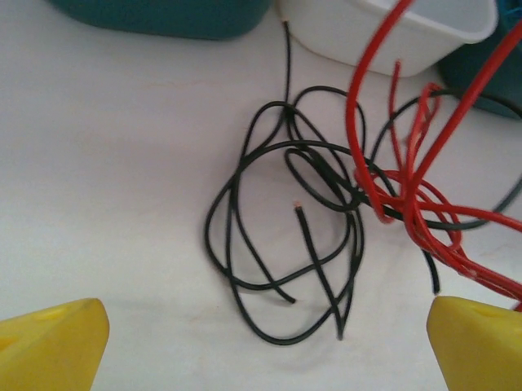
[request] what's the side-to-side gap from the fingers to the teal bin at pixel (x=207, y=19)
I need it in mm. Number only. Positive means right.
[reply] -34
[request] what's the side-to-side gap from the fingers to the white bin at pixel (x=336, y=28)
I need it in mm. Number only. Positive means right.
[reply] 47
[request] What's the approach-axis offset to the white bin at pixel (x=336, y=28) from the fingertips? I need it in mm. Number only.
[reply] 172
[request] How far is the teal bin at pixel (x=207, y=19) beyond where the jaws currently end, along the gripper axis? I need it in mm. Number only.
[reply] 143
[request] How far should the fingers shift up or down, in the wrist frame, to be in line with the white bin at pixel (x=336, y=28)? I need it in mm. Number only. Positive means down.
[reply] -80
[request] Give the up/down error between the gripper's forward axis and the teal bin at pixel (x=207, y=19), measured in the wrist camera view. I need it in mm. Number only. Count down as positive.
[reply] -84
